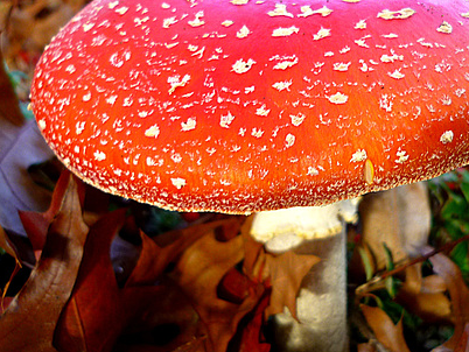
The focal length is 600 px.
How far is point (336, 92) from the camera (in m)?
0.121
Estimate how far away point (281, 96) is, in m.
0.120
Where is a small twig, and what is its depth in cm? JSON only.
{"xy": [424, 258], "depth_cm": 17.5}
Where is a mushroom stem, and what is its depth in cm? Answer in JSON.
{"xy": [316, 287], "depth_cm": 17.6}
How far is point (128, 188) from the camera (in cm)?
12.4
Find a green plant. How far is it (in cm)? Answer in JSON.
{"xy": [464, 216], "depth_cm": 21.1}
